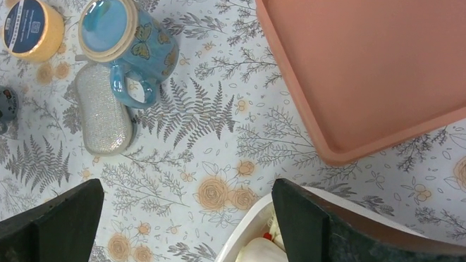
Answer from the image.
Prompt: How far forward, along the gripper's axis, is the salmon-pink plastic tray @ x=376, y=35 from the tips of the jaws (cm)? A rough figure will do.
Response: 22 cm

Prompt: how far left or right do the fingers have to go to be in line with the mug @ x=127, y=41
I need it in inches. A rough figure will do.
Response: 3 in left

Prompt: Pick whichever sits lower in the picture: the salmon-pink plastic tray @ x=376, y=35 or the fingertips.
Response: the fingertips

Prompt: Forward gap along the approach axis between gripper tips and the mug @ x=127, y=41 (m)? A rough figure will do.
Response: 0.22 m

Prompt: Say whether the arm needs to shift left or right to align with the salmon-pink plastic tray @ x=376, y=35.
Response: right

